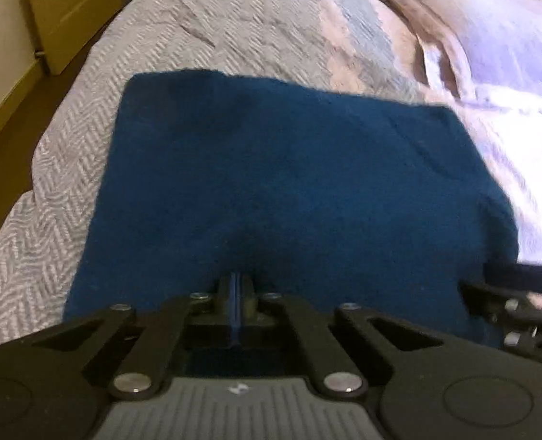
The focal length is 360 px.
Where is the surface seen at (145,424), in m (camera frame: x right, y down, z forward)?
(-0.019, 0.034, 0.049)

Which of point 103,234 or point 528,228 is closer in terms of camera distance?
point 103,234

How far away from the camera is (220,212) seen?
174 millimetres

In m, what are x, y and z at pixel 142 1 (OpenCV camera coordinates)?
(-0.167, -0.292, 0.389)

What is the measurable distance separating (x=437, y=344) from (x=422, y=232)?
12.4 centimetres

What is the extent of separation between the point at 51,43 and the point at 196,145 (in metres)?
1.422

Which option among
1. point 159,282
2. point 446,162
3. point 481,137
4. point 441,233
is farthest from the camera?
point 481,137

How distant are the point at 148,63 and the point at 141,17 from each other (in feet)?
0.415

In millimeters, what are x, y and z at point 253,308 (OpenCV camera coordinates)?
(-5, 28, 109)

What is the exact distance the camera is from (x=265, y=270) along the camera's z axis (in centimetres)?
15.8

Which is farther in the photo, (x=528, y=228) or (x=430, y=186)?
(x=528, y=228)

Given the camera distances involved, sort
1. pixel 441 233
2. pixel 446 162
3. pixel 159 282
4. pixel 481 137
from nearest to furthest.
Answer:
pixel 159 282 < pixel 441 233 < pixel 446 162 < pixel 481 137

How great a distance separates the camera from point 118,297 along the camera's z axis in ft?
0.467

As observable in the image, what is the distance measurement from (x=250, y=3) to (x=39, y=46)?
1276 mm

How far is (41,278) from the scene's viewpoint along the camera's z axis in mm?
177

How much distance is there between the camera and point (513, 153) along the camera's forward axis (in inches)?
12.71

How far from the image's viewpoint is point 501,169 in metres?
0.306

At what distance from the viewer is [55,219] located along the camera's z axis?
0.206m

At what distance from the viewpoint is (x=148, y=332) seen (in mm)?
78

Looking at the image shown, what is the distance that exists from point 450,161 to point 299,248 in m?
0.156

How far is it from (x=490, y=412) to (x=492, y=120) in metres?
0.398

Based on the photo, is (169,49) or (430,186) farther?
(169,49)

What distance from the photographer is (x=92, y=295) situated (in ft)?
0.467
